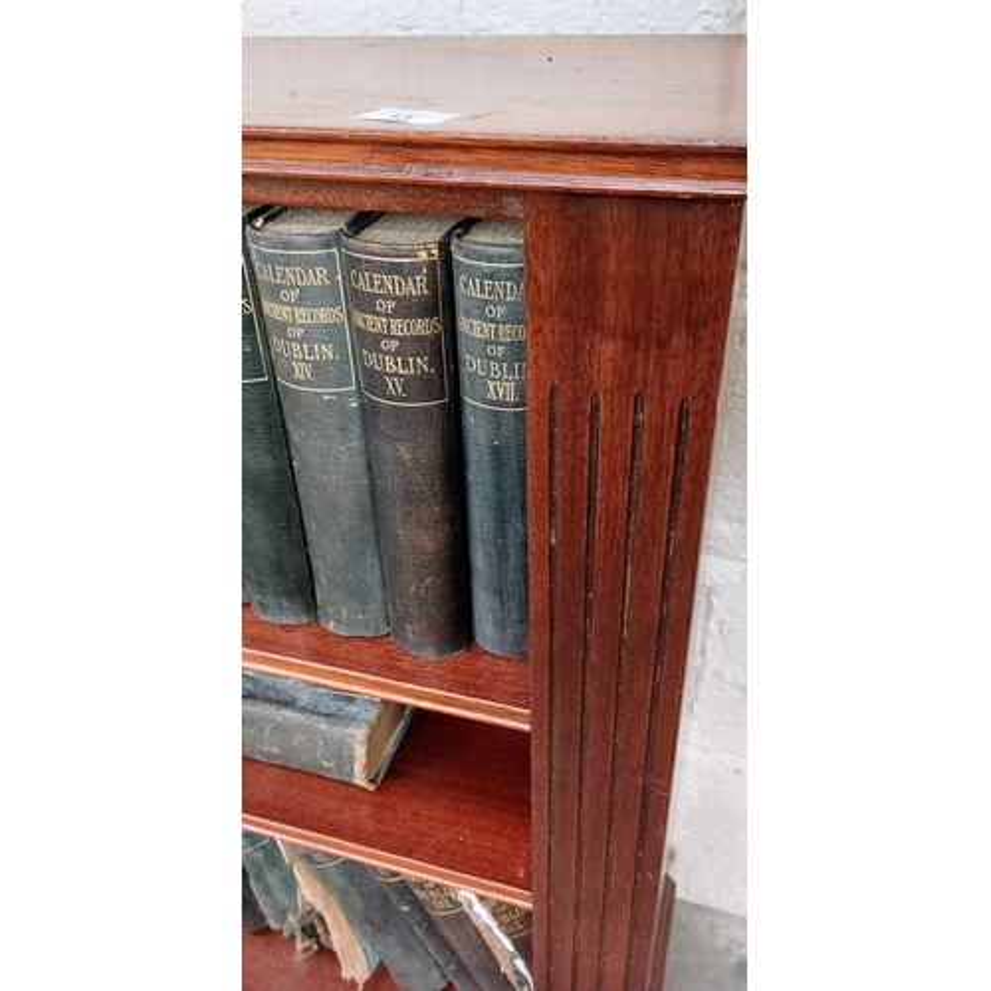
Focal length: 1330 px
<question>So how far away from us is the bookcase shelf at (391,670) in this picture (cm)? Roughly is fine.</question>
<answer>about 76 centimetres</answer>
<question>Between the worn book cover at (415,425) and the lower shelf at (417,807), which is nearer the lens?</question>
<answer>the worn book cover</answer>
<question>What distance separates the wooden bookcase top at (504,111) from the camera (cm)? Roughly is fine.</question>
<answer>about 63 centimetres</answer>
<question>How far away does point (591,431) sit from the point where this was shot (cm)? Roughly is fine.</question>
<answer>about 62 centimetres</answer>
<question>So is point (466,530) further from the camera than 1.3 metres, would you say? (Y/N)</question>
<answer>N</answer>
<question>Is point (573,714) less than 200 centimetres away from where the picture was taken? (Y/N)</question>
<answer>Y</answer>
